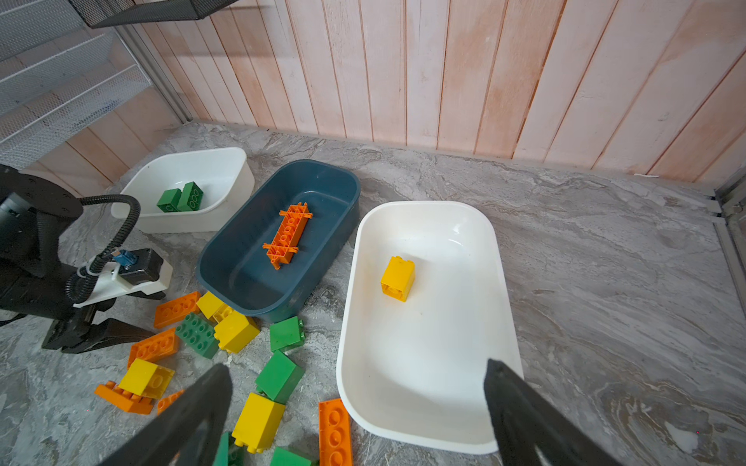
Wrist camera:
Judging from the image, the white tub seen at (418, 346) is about 24.6 cm long.
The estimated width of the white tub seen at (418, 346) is 16.5 cm.
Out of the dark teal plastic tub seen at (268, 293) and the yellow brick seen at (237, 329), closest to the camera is the yellow brick.
